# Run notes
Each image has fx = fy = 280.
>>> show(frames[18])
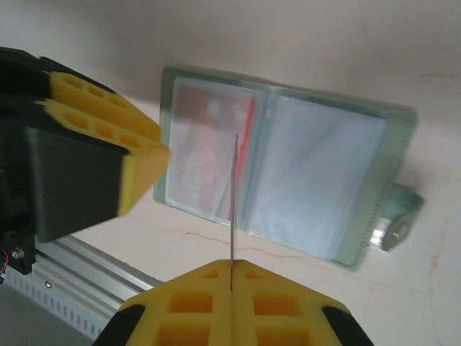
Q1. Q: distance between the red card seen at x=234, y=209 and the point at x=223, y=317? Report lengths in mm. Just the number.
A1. 151

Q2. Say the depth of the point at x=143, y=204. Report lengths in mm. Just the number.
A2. 246

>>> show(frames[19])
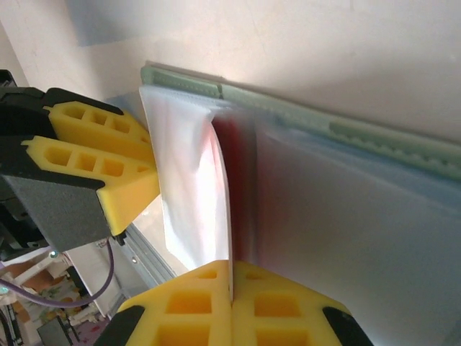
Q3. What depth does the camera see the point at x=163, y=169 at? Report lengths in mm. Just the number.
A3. 142

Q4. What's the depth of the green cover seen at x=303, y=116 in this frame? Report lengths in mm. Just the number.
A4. 78

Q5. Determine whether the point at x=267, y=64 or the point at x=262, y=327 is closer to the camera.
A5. point at x=262, y=327

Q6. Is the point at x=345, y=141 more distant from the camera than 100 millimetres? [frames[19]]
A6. No.

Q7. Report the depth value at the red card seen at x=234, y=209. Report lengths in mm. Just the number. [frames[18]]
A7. 211

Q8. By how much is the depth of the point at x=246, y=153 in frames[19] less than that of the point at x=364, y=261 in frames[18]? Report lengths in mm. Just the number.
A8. 86

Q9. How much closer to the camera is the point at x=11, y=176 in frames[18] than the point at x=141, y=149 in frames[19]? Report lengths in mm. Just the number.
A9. 47

